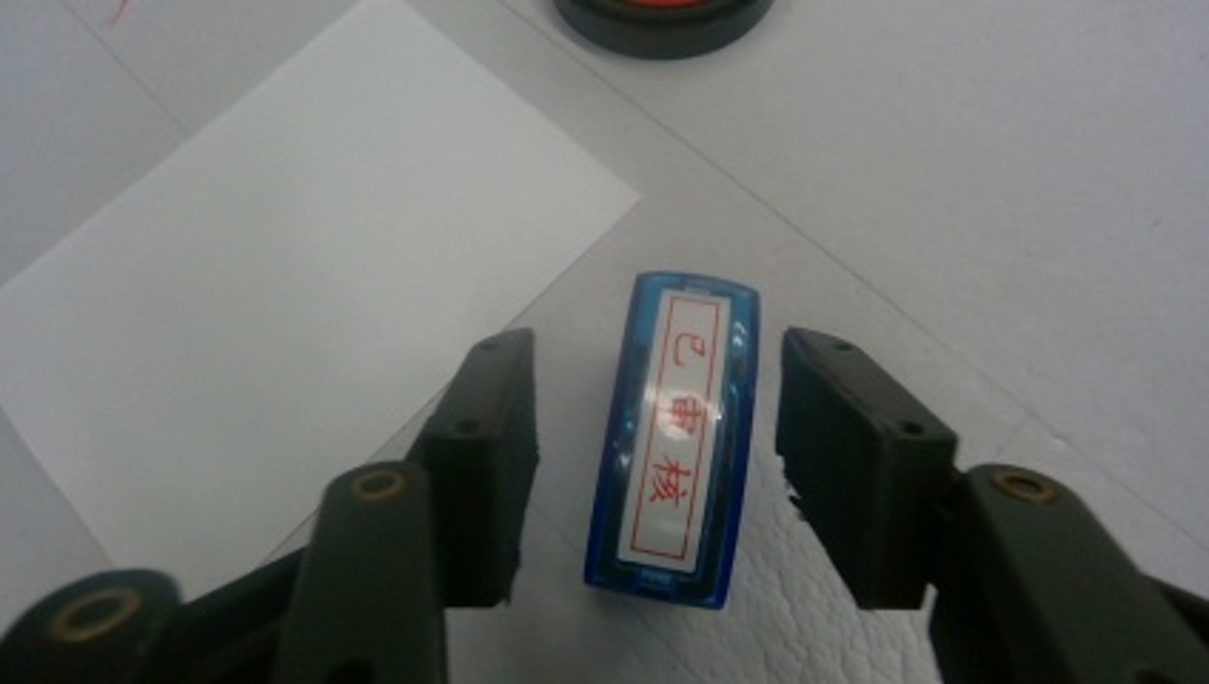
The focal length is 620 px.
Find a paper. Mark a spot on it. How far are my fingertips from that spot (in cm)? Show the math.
Where the fingertips would meet: pixel (652, 388), depth ≈ 11.2 cm
Paper: pixel (258, 309), depth ≈ 15.4 cm
Forward = object depth - fingertip depth = 15.4 - 11.2 = 4.2 cm
Right of the fingertips ≈ -9.5 cm
Down from the fingertips ≈ -1.7 cm
Total distance = √(forward² + right² + down²) = √(4.2² + (-9.5)² + (-1.7)²) = 10.5 cm
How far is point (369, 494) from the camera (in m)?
0.067
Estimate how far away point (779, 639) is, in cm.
12.5
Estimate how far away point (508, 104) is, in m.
0.169
